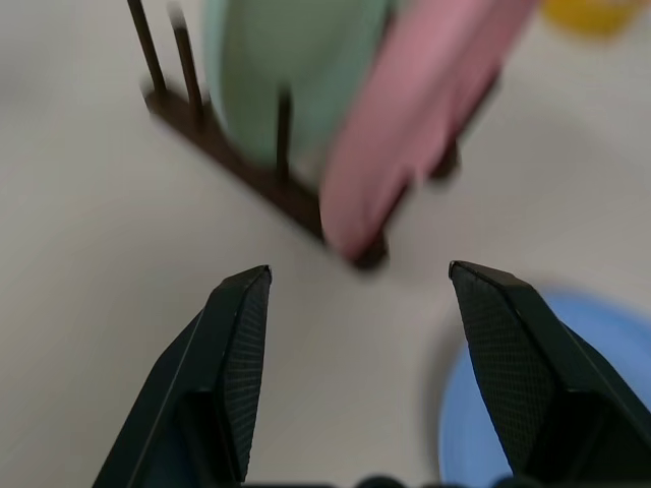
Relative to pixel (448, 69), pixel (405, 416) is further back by ten centimetres.
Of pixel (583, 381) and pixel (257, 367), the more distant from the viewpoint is pixel (257, 367).
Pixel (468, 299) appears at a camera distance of ten centimetres.
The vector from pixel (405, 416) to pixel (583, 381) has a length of nineteen centimetres.
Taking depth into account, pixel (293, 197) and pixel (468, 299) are eighteen centimetres apart.
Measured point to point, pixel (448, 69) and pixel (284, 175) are fifteen centimetres apart.
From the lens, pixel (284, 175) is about twenty-six centimetres away.
